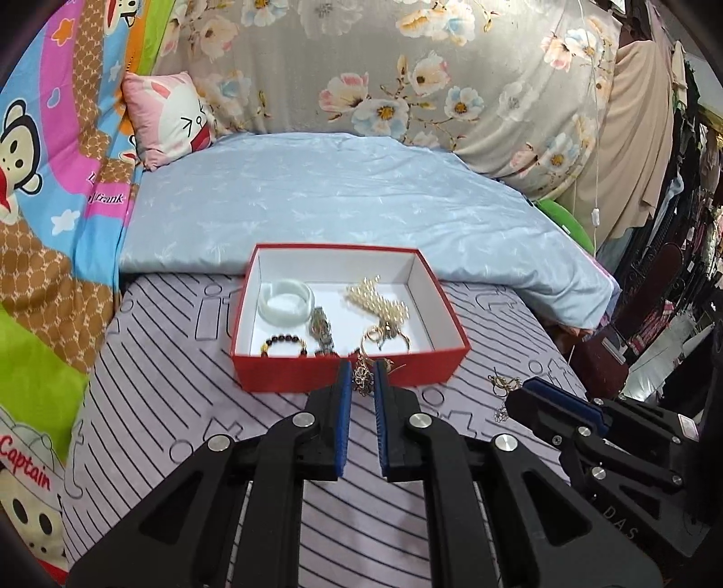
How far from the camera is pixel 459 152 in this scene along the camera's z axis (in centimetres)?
104.1

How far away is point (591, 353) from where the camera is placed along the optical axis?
2.356ft

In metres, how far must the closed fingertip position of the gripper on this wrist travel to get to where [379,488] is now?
0.158

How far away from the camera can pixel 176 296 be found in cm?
32.8

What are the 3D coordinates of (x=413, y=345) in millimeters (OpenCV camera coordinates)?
(65, 65, 340)

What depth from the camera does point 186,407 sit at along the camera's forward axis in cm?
22.3

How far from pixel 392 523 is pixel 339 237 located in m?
0.397

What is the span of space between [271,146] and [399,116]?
0.514 m

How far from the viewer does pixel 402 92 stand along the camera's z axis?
33.55 inches

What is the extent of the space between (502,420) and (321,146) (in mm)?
960

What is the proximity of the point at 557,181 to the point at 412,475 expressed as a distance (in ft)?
4.489

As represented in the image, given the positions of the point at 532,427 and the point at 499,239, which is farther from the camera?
the point at 499,239

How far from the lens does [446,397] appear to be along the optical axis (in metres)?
0.286

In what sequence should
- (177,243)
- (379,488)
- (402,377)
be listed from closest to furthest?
(379,488)
(402,377)
(177,243)

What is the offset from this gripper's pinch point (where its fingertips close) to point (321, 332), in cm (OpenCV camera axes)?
(-4.7, 1.1, 19.2)

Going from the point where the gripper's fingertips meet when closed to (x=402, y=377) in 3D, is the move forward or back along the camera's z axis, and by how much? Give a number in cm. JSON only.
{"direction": "forward", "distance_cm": 14.4}

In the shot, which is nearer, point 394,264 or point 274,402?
point 274,402

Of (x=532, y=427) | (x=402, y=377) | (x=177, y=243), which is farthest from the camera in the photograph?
(x=177, y=243)

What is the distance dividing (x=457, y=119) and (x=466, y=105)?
3.06 inches

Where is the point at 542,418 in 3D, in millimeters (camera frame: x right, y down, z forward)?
(86, 59, 102)

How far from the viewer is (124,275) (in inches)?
12.68

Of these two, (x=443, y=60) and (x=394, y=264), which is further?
(x=443, y=60)

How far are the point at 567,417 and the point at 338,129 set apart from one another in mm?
1142

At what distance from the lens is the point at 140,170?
0.537 metres

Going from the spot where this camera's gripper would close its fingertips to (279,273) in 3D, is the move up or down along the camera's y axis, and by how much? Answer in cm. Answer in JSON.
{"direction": "up", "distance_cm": 6.3}

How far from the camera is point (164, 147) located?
596 mm

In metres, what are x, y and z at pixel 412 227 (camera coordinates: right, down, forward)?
(0.097, -0.127, 0.517)
